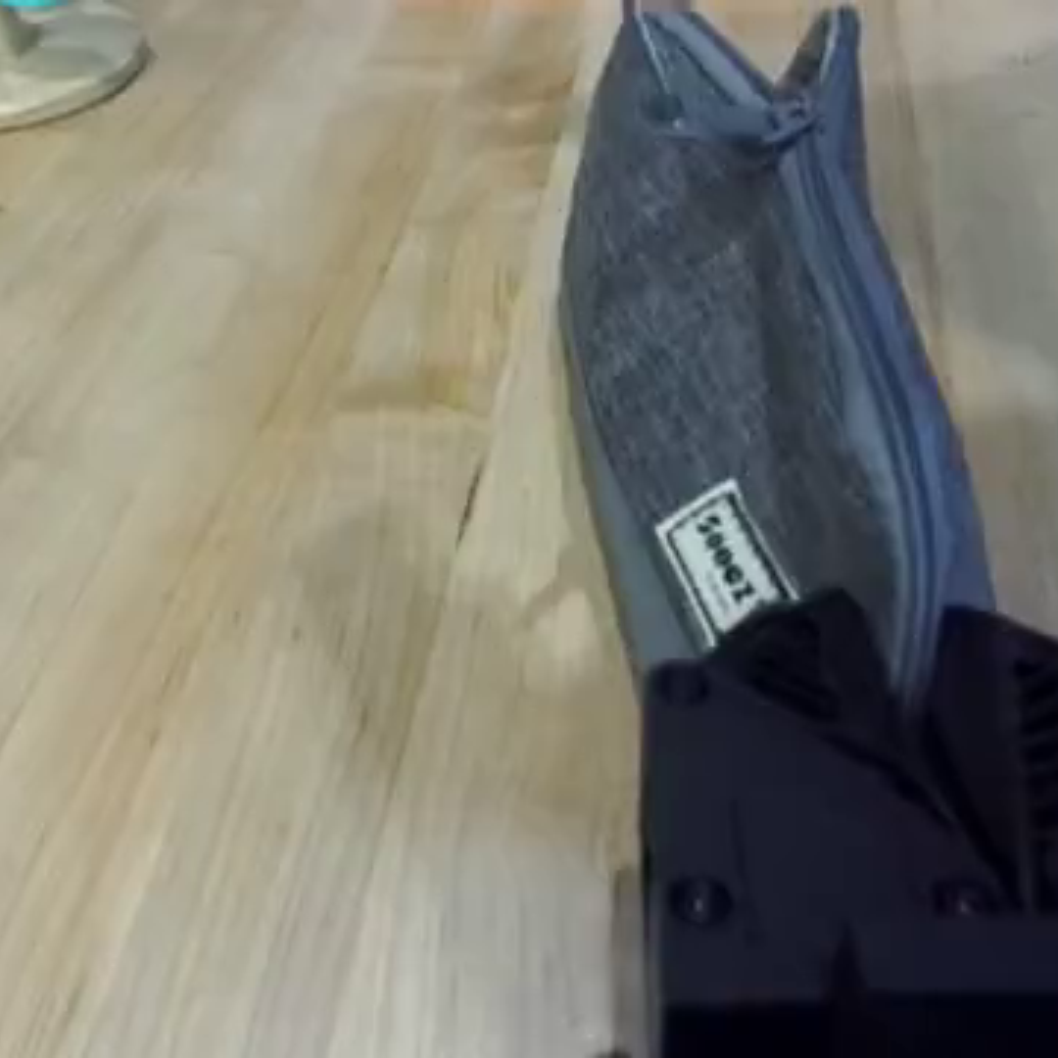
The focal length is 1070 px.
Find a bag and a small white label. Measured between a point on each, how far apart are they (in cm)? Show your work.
Bag: pixel (771, 459), depth ≈ 21.0 cm
Small white label: pixel (721, 556), depth ≈ 21.3 cm
Gap in the image plane ≈ 2.1 cm
Depth gap = 21.3 - 21.0 = 0.3 cm
Distance = √(gap in the image plane² + depth gap²) = √(2.1² + 0.3²) = 2.1 cm
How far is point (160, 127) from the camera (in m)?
0.417
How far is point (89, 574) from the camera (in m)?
0.273
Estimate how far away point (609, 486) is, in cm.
23.5
